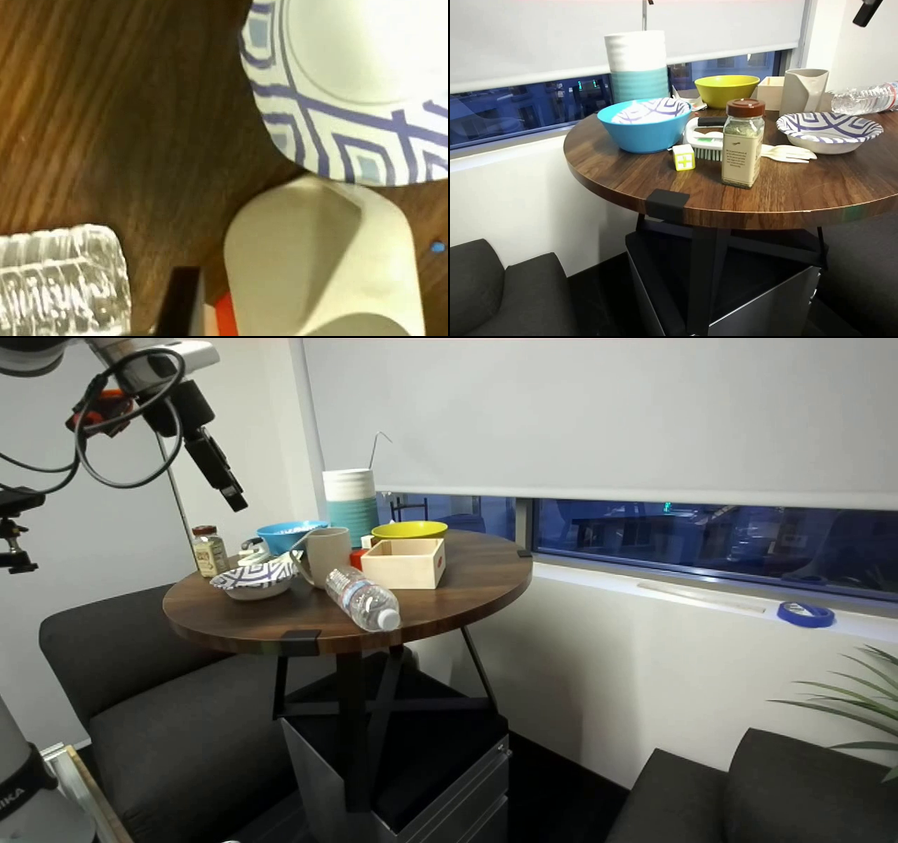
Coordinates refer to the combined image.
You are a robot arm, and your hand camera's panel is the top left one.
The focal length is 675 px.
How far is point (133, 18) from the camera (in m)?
0.28
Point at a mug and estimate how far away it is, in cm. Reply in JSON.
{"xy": [302, 282], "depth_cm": 28.3}
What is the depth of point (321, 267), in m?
0.28
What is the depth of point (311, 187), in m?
0.33
